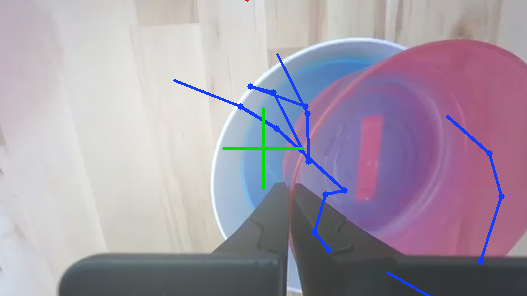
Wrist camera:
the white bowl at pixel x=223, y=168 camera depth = 0.15 m
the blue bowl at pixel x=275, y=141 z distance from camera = 0.16 m
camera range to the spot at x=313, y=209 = 0.08 m
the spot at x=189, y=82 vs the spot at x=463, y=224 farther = The spot at x=189, y=82
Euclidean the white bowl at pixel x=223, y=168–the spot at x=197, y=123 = 0.06 m
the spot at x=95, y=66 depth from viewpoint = 0.18 m
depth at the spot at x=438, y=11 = 0.21 m
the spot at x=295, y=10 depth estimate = 0.19 m
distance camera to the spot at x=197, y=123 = 0.20 m
